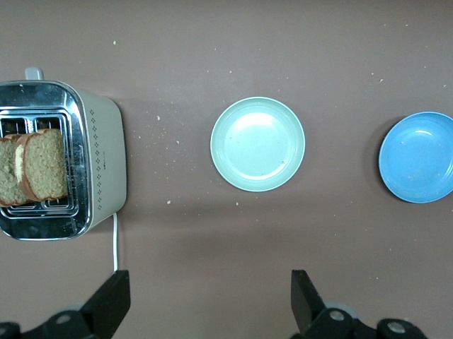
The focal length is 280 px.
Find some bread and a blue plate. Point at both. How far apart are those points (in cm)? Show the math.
Bread: at (39, 169), depth ≈ 39.5 cm
Blue plate: at (415, 155), depth ≈ 60.6 cm
Gap in the image plane ≈ 69.2 cm
Depth gap = 60.6 − 39.5 = 21.1 cm
Straight-line distance = √(gap in the image plane² + depth gap²) = √(69.2² + 21.1²) = 72.3 cm
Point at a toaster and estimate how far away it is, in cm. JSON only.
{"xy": [35, 104], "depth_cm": 40.5}
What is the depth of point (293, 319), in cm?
65.6
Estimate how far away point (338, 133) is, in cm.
60.2
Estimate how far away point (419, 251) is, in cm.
64.0
